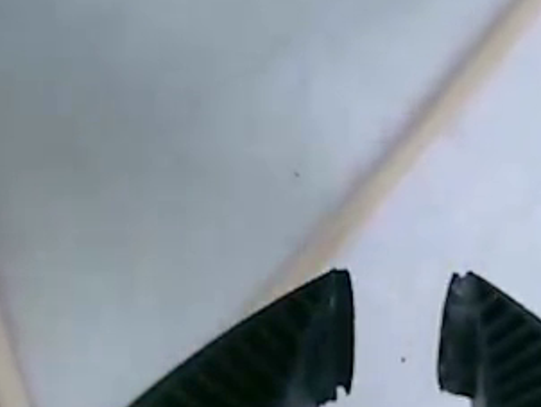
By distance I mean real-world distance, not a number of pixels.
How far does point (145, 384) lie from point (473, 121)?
89mm

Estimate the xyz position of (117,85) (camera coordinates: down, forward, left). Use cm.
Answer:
(-2.5, 17.9, 3.2)

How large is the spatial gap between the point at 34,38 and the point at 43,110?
15 millimetres

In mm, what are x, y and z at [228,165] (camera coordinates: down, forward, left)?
(-8, 175, 9)

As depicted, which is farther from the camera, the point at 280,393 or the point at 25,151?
the point at 25,151

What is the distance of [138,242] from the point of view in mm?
178

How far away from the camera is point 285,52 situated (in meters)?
0.17

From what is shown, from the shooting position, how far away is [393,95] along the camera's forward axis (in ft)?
0.56

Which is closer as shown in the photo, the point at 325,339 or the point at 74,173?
the point at 325,339

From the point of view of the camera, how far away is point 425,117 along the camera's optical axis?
16.9 centimetres

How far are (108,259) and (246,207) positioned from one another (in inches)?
1.21

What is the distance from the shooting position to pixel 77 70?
0.18 metres

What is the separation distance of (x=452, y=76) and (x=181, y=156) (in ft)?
0.20

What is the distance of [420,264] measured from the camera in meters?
0.17

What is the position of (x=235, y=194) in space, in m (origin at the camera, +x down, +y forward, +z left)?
(-0.002, 0.175, 0.007)

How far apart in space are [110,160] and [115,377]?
0.05 metres

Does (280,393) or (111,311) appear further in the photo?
(111,311)

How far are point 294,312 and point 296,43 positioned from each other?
70 mm

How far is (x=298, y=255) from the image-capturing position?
0.566 feet

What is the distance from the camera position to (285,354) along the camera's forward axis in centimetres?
11.4

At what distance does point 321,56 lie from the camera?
6.79 inches
